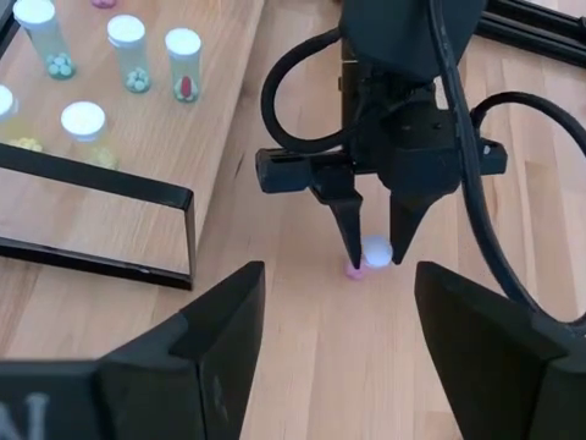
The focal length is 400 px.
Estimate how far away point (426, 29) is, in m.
0.183
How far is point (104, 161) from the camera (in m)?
0.309
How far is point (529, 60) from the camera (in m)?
0.563
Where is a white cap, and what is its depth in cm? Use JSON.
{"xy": [81, 115], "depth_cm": 26.2}
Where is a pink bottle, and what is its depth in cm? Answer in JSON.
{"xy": [376, 248], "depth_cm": 32.7}
